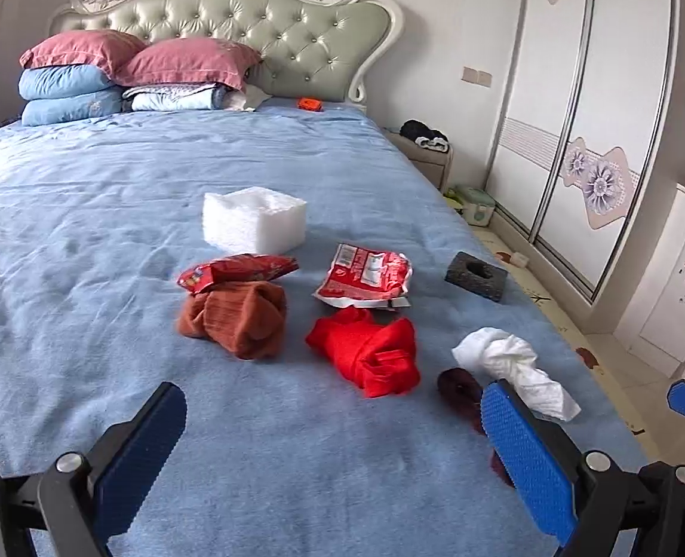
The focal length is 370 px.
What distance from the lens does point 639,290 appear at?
1191mm

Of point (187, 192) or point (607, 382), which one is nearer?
point (187, 192)

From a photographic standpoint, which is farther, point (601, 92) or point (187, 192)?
point (601, 92)

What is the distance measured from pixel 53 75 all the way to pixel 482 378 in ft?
6.367

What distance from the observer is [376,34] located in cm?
163.0

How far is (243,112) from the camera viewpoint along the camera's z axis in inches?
52.97

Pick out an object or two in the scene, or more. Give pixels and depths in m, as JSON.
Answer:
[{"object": "white foam block", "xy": [254, 218], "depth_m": 0.333}, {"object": "crumpled white tissue", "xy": [512, 361], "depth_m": 0.253}, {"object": "red sock", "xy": [368, 355], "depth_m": 0.204}, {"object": "wardrobe", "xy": [571, 122], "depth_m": 1.412}, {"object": "blue bed sheet", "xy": [33, 302], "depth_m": 0.249}, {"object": "rust-brown sock", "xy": [236, 323], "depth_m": 0.235}]

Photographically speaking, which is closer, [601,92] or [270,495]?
[270,495]

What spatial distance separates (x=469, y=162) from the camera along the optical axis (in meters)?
2.177

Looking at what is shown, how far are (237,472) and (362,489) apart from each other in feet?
0.219

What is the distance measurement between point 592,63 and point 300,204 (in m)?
1.729

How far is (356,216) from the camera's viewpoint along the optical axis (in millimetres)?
514

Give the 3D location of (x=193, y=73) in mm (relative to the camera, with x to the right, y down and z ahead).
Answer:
(-621, -863, 1281)

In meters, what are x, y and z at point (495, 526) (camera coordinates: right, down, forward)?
(0.084, 0.134, 0.154)

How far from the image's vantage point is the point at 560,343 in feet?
1.092

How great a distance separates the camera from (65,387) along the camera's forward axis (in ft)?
0.618

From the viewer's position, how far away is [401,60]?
1.814 meters

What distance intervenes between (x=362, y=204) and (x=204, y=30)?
171.1 cm
